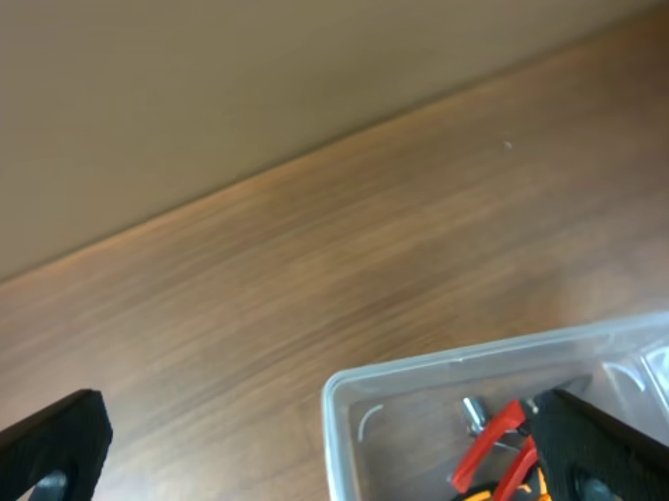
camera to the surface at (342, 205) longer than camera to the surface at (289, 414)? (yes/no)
Yes.
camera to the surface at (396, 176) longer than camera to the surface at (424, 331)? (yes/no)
Yes.
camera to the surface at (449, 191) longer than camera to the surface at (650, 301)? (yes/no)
Yes.
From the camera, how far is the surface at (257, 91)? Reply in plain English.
About 47.9 centimeters.
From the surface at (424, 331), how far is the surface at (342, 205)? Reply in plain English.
Estimated: 18.0 centimeters.
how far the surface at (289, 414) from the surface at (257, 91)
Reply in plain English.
The distance is about 33.5 centimeters.
